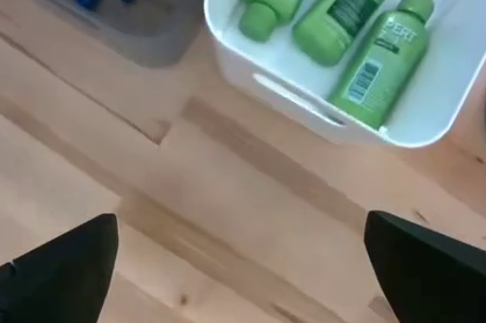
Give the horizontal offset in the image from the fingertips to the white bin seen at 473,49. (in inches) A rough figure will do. 5 right
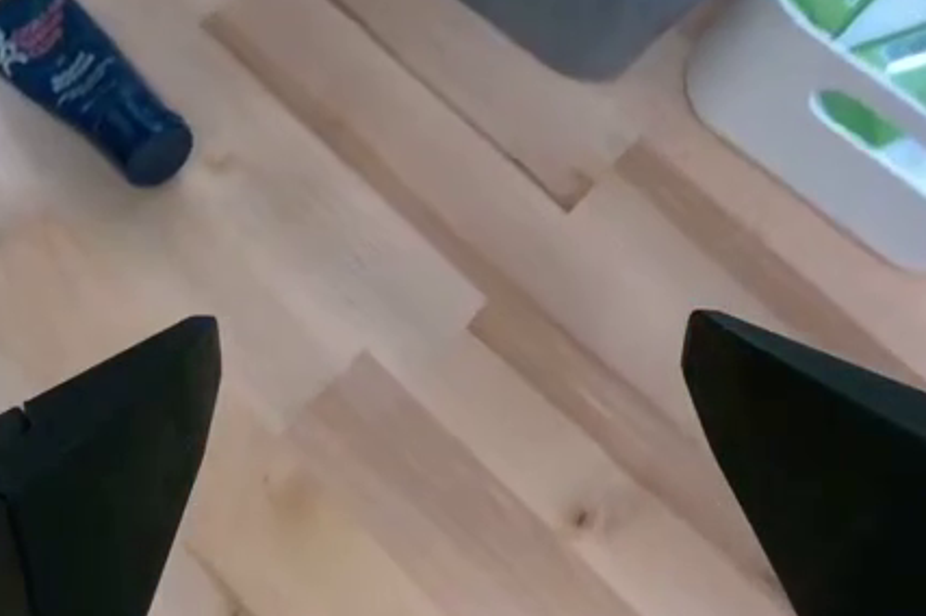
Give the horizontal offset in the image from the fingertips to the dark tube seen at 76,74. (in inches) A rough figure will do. 5 left
